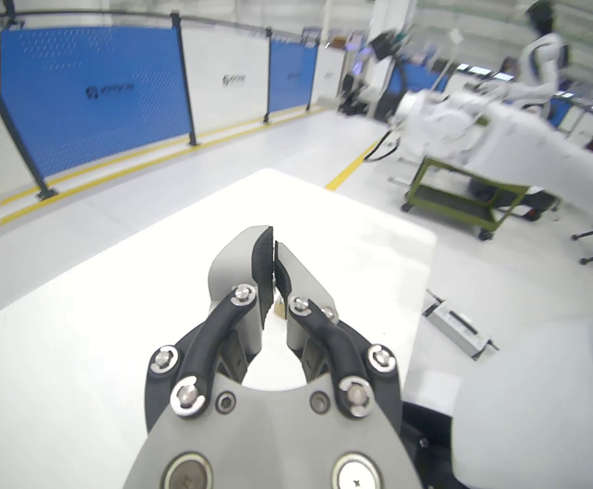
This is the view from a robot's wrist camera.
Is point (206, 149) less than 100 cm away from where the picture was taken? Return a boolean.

False

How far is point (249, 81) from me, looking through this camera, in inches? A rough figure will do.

111 in.

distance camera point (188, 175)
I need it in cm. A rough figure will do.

192 cm.

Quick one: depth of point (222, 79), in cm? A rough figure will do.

245 cm.

